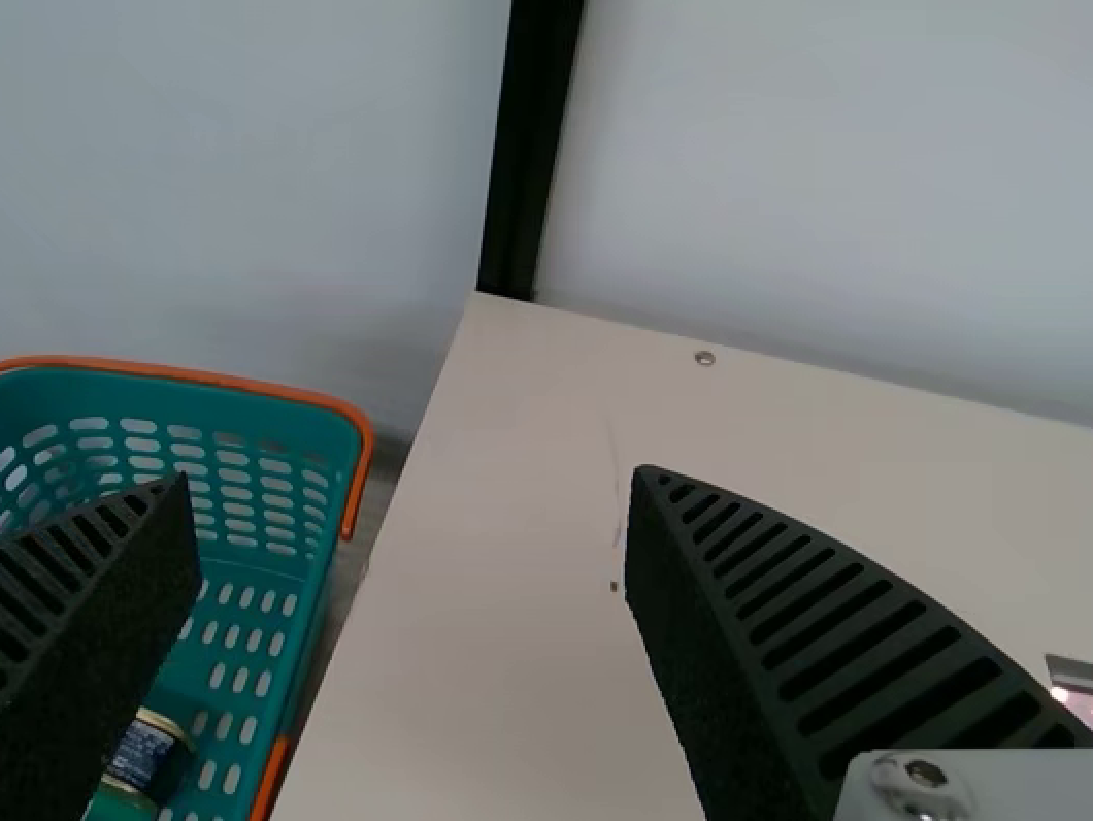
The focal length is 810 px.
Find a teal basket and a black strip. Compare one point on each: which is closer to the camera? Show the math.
Teal basket: at (44, 434), depth ~ 57.3 cm
Black strip: at (531, 52), depth ~ 45.5 cm
Compare the depths: 45.5 < 57.3
Answer: black strip
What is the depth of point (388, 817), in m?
0.341
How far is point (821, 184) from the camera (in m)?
0.519
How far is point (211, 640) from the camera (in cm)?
63.5
